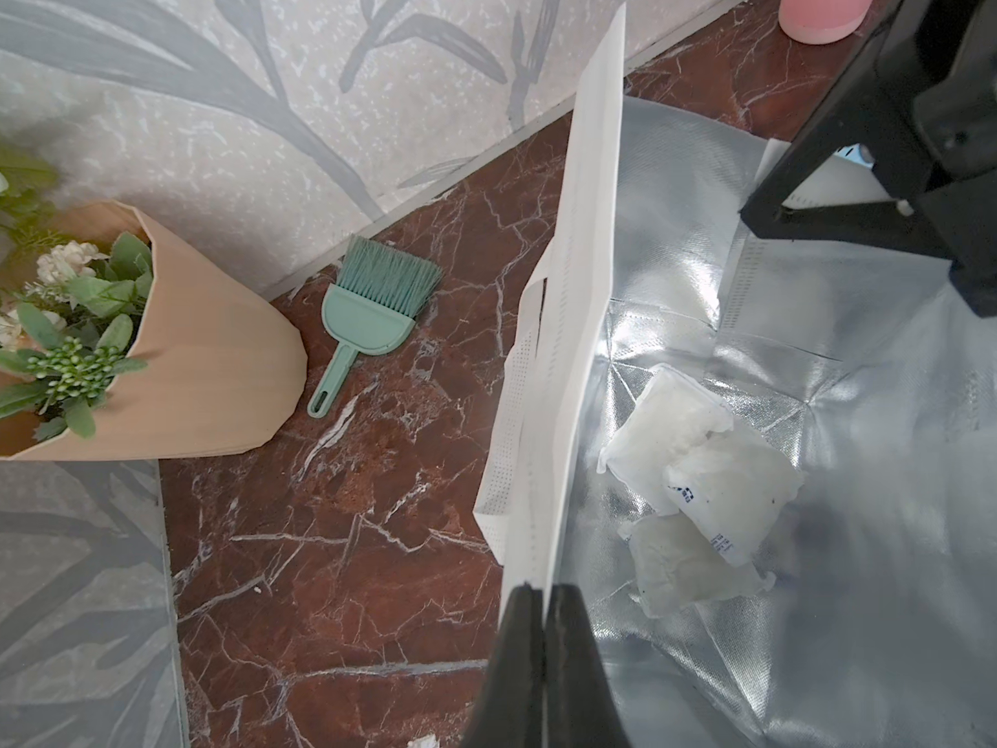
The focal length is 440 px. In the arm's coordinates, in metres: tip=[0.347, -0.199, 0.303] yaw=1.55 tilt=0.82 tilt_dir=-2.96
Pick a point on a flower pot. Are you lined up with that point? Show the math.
Flower pot: at (128, 373)
Spot straight below the gripper: (619, 545)
Gap right in the image ≈ -0.324 m
Gap up in the image ≈ 0.109 m
Image right, in the arm's axes = (cos(yaw), sin(yaw)) = (cos(1.55), sin(1.55)) = (0.021, 1.000)
Image up, in the arm's axes = (-sin(yaw), cos(yaw)) = (-1.000, 0.021)
Move = gap right · image right + gap up · image up = -0.324 · (0.021, 1.000) + 0.109 · (-1.000, 0.021) = (-0.116, -0.322) m
New position = tip + move = (0.347, -0.199) + (-0.116, -0.322) = (0.231, -0.521) m
Length of the move = √((-0.116)² + (-0.322)²) = 0.342 m
Lined up (within 0.02 m)? 0.342 ≥ 0.02, so no
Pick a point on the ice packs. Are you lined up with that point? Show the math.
Ice packs: at (701, 486)
Spot straight below the gripper: (619, 545)
Gap right in the image ≈ 0.061 m
Gap up in the image ≈ 0.037 m
Image right, in the arm's axes = (cos(yaw), sin(yaw)) = (cos(1.55), sin(1.55)) = (0.021, 1.000)
Image up, in the arm's axes = (-sin(yaw), cos(yaw)) = (-1.000, 0.021)
Move = gap right · image right + gap up · image up = 0.061 · (0.021, 1.000) + 0.037 · (-1.000, 0.021) = (-0.036, 0.062) m
New position = tip + move = (0.347, -0.199) + (-0.036, 0.062) = (0.311, -0.137) m
Length of the move = √((-0.036)² + 0.062²) = 0.072 m
Lined up (within 0.02 m)? 0.072 ≥ 0.02, so no
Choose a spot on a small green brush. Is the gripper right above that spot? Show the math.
Small green brush: at (370, 306)
Spot straight below the gripper: (619, 545)
Gap right in the image ≈ -0.260 m
Gap up in the image ≈ 0.230 m
Image right, in the arm's axes = (cos(yaw), sin(yaw)) = (cos(1.55), sin(1.55)) = (0.021, 1.000)
Image up, in the arm's axes = (-sin(yaw), cos(yaw)) = (-1.000, 0.021)
Move = gap right · image right + gap up · image up = -0.260 · (0.021, 1.000) + 0.230 · (-1.000, 0.021) = (-0.235, -0.255) m
New position = tip + move = (0.347, -0.199) + (-0.235, -0.255) = (0.112, -0.454) m
Length of the move = √((-0.235)² + (-0.255)²) = 0.347 m
Lined up (within 0.02 m)? 0.347 ≥ 0.02, so no
